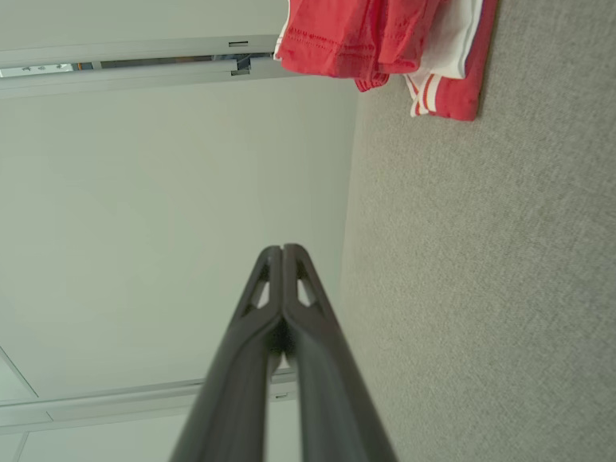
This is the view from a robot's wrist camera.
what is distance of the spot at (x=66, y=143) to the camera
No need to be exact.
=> 66 centimeters
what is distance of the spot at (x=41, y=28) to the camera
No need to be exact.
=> 56 centimeters
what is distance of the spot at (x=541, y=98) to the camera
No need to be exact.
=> 17 centimeters
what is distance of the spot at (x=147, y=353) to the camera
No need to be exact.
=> 101 centimeters
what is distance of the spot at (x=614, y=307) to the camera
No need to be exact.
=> 15 centimeters
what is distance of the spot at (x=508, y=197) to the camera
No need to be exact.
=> 20 centimeters
